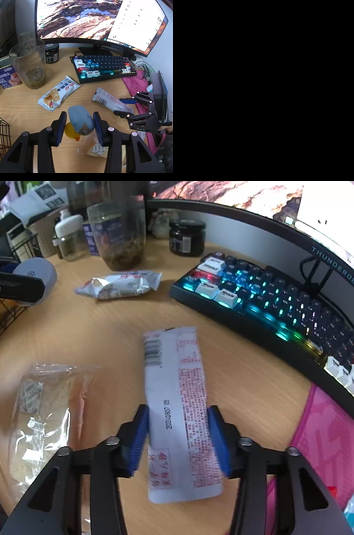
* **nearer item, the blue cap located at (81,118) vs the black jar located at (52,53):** The blue cap.
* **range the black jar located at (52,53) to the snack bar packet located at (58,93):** 149 mm.
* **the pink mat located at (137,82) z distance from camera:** 349 mm.
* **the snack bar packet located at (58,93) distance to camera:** 186 mm.
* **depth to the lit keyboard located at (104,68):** 292 mm.
